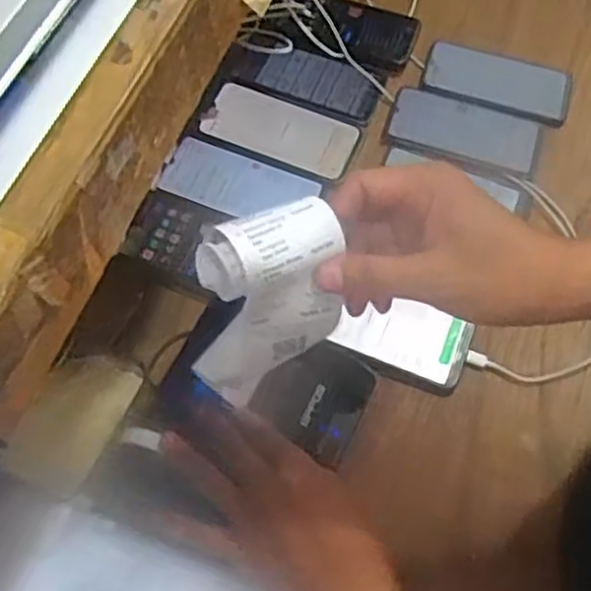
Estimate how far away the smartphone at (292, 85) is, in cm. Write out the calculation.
Edges: (228, 52), (376, 103)
Actual span across the line of sight ~ 17.5 cm
Span in pixels = sqrt((376 - 228)**2 + (103 - 52)**2) = 157 px
Focal length ~ 730 px
Depth = focal length * actual span / span in pixels = 730 * 17.5 / 157 = 81.4 cm
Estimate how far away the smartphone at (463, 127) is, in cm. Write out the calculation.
Edges: (392, 111), (537, 151)
Actual span across the line of sight ~ 16.7 cm
Span in pixels = sqrt((537 - 392)**2 + (151 - 111)**2) = 150 px
Depth = focal length * actual span / span in pixels = 730 * 16.7 / 150 = 81.3 cm
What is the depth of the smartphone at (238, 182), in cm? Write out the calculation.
Edges: (179, 145), (318, 195)
Actual span across the line of sight ~ 15.2 cm
Span in pixels = sqrt((318 - 179)**2 + (195 - 145)**2) = 148 px
Depth = focal length * actual span / span in pixels = 730 * 15.2 / 148 = 75.0 cm
